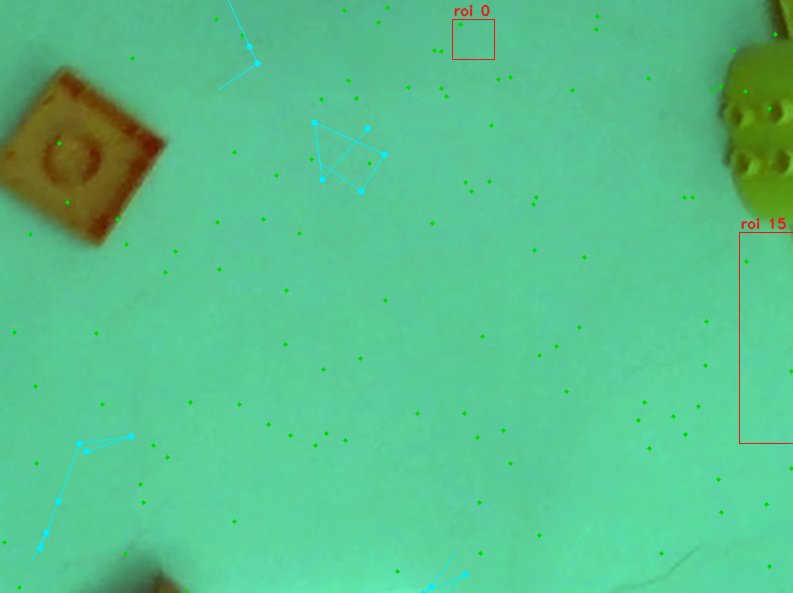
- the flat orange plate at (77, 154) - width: 3.3cm
